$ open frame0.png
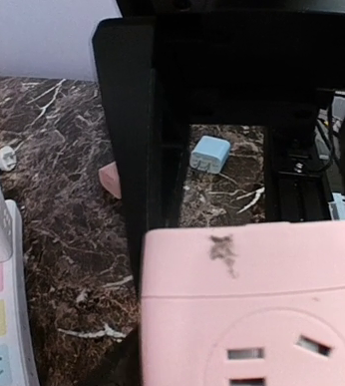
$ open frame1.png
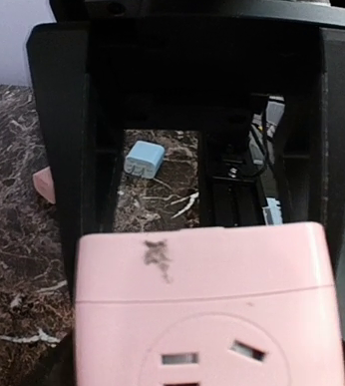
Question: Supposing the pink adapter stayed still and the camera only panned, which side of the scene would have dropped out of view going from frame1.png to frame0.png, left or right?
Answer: right

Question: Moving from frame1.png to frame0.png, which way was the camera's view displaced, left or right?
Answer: left

